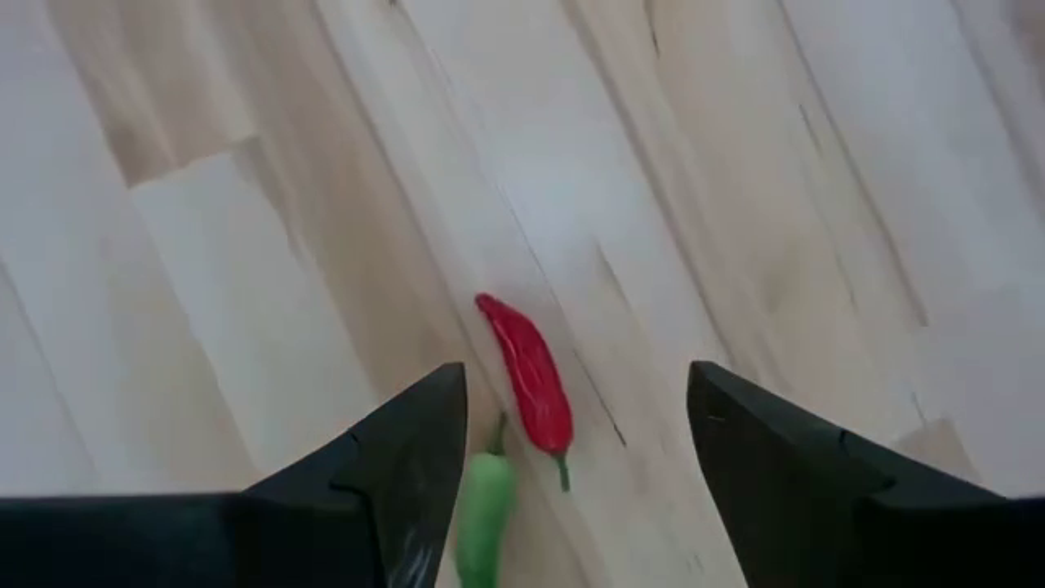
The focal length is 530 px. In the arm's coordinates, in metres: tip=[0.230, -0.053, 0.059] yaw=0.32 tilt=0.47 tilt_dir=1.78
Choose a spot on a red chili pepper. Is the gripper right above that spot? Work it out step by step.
Red chili pepper: pixel (542, 400)
Going straight down, the gripper lands at: (554, 375)
Error right in the picture ≈ -0.003 m
Error up in the picture ≈ -0.007 m
Picture right, in the arm's axes = (cos(yaw), sin(yaw)) = (cos(0.32), sin(0.32)) = (0.949, 0.315)
Picture up, in the arm's axes = (-sin(yaw), cos(yaw)) = (-0.315, 0.949)
Move = error right × picture right + error up × picture up = -0.003 × (0.949, 0.315) + (-0.007) × (-0.315, 0.949) = (-0.001, -0.008) m
Goal = tip + move = (0.230, -0.053) + (-0.001, -0.008) = (0.229, -0.061) m
Length of the move = √((-0.001)² + (-0.008)²) = 0.008 m
Lined up (within 0.02 m)? 0.008 < 0.02, so yes
